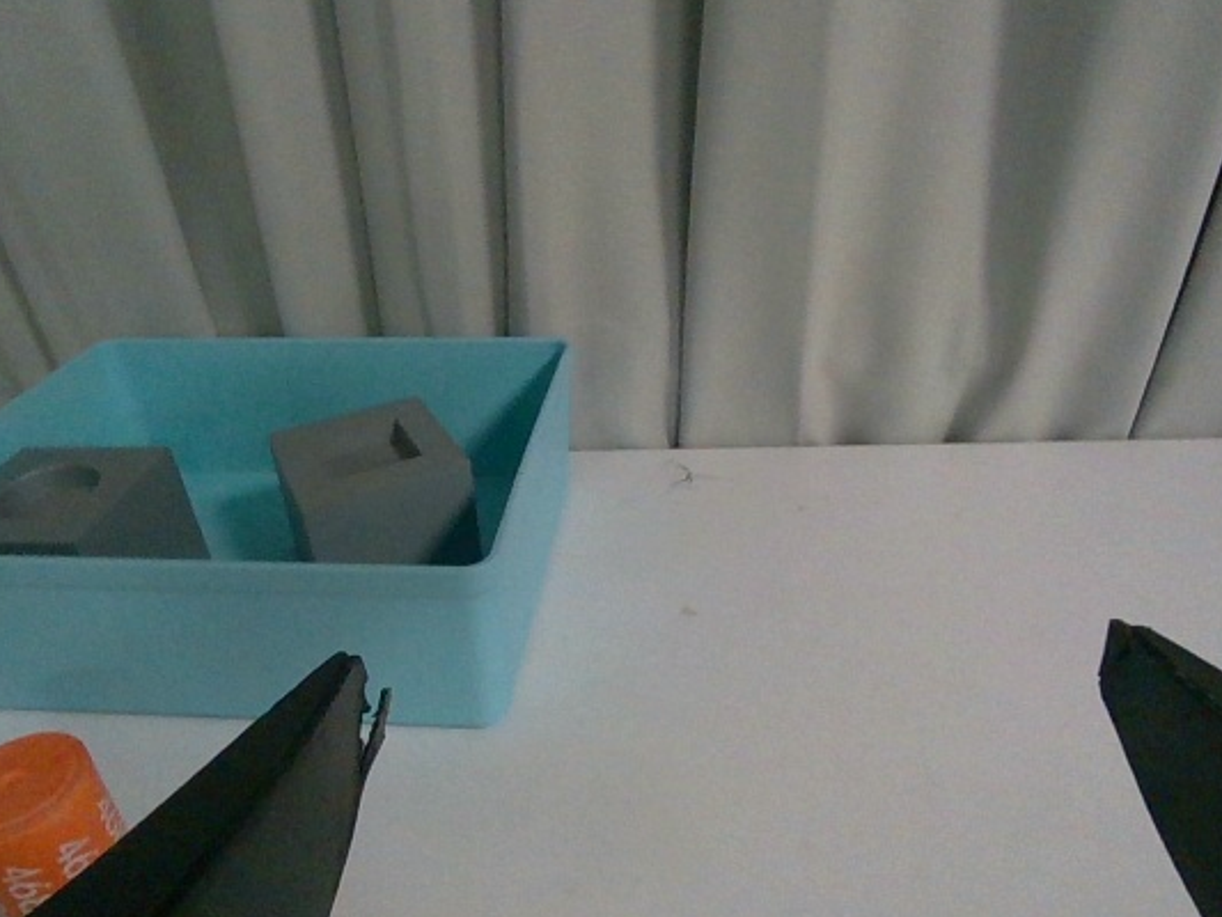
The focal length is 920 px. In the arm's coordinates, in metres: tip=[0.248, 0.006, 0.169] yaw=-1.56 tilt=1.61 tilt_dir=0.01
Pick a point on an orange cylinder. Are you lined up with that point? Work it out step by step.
Orange cylinder: pixel (35, 817)
Spot straight below the gripper: below the picture
Offset right in the picture ≈ -0.213 m
Offset up in the picture ≈ 0.134 m
Picture right, in the arm's axes = (cos(yaw), sin(yaw)) = (cos(-1.56), sin(-1.56)) = (0.011, -1.000)
Picture up, in the arm's axes = (-sin(yaw), cos(yaw)) = (1.000, 0.011)
Move = offset right × picture right + offset up × picture up = -0.213 × (0.011, -1.000) + 0.134 × (1.000, 0.011) = (0.132, 0.214) m
New position = tip + move = (0.248, 0.006) + (0.132, 0.214) = (0.380, 0.220) m
Length of the move = √(0.132² + 0.214²) = 0.251 m
Lined up (within 0.02 m)? 0.251 ≥ 0.02, so no
